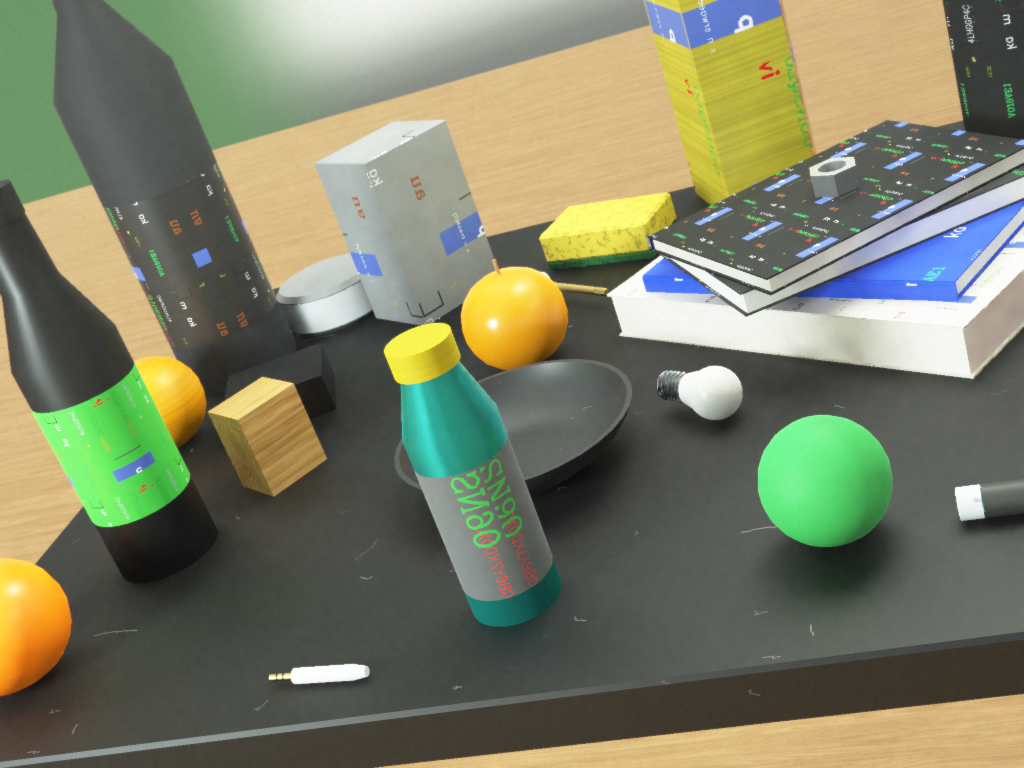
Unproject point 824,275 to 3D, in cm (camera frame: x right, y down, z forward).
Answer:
(17.0, -5.9, 69.3)

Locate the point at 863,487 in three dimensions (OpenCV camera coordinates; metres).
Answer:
(0.144, 0.043, 0.524)

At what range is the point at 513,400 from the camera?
75.3cm

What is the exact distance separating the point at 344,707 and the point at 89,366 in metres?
0.24

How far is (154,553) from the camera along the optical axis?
71.9cm

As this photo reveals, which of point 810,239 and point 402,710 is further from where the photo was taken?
point 810,239

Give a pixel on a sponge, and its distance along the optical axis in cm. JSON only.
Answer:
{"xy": [606, 231], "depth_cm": 92.3}

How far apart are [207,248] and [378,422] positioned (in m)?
0.20

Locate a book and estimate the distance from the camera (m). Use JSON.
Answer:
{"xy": [828, 230], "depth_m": 0.694}

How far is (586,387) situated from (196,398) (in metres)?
0.29

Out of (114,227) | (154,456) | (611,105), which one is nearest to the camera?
(154,456)

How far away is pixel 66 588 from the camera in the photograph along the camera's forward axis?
75.4 cm

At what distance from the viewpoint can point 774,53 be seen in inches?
34.60

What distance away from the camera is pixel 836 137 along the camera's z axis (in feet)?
10.35

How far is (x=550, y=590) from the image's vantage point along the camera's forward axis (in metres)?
0.58

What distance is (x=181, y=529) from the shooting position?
0.72 meters

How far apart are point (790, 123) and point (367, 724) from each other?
54.4 centimetres

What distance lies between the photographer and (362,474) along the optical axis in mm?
762

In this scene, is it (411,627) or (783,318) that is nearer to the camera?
(411,627)
